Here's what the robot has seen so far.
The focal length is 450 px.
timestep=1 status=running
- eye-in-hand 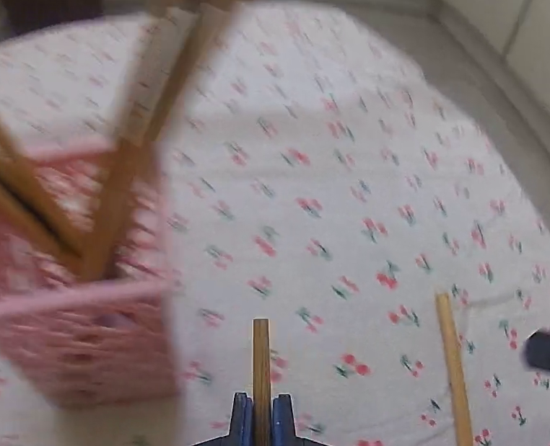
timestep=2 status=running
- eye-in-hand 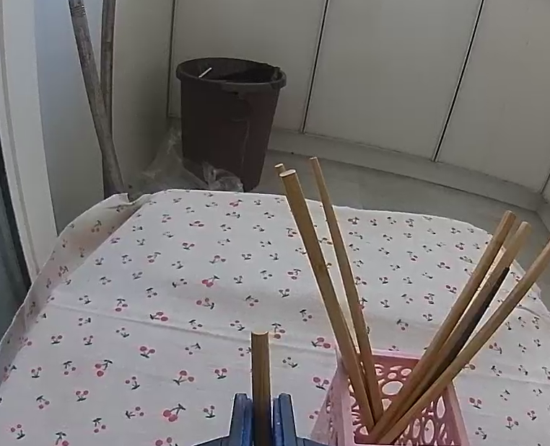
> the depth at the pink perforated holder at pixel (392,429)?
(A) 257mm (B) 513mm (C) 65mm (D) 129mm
A
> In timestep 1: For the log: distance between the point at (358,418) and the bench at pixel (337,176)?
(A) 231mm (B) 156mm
B
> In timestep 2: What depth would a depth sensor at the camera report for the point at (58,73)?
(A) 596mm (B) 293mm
A
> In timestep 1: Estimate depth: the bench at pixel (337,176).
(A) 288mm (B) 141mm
A
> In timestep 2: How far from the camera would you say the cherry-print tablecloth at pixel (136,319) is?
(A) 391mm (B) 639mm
A
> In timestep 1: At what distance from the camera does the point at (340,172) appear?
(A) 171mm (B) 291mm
B
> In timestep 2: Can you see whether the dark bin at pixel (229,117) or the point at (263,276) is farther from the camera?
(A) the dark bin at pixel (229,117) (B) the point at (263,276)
A
